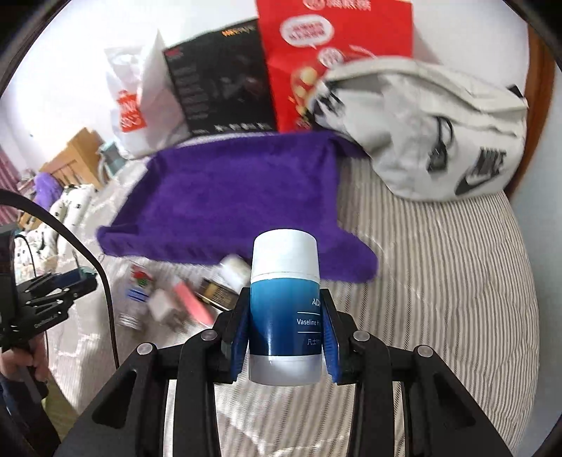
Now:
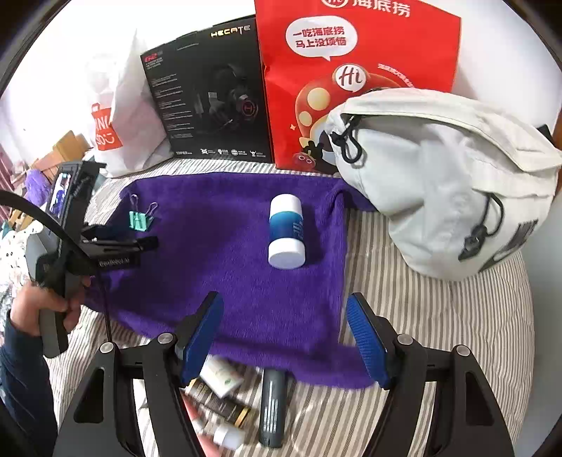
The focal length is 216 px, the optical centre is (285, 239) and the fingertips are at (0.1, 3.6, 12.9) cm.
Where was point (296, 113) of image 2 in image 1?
[293, 88]
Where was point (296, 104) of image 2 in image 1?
[292, 81]
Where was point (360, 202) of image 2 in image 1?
[348, 149]
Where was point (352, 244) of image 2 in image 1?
[344, 180]
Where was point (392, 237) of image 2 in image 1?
[376, 171]
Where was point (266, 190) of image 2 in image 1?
[272, 145]
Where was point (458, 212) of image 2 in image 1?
[416, 133]
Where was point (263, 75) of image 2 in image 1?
[265, 62]
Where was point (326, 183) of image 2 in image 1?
[320, 136]
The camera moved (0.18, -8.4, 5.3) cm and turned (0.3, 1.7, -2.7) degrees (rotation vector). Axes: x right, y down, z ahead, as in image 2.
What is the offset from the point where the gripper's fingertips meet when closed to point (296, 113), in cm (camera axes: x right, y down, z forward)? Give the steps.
Same point in image 1: (293, 88)
Lens distortion: too large to triangulate
Depth ≈ 23.3 cm
Right of the camera ≈ 1.4 cm
Down from the camera ≈ -15.3 cm
Offset = (right, down, depth) − fingertips = (1.4, -15.3, 23.3) − (0.1, 3.6, 12.9) = (1.3, -18.9, 10.4) cm
Is that point where the fingertips would close? no
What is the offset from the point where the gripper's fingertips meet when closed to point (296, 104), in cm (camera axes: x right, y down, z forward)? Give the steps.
Same point in image 1: (292, 81)
Lens distortion: too large to triangulate
Depth ≈ 22.3 cm
Right of the camera ≈ 1.4 cm
Down from the camera ≈ -16.1 cm
Offset = (right, down, depth) − fingertips = (1.4, -16.1, 22.3) − (0.1, 3.6, 12.9) = (1.3, -19.7, 9.4) cm
Is that point where the fingertips would close? no
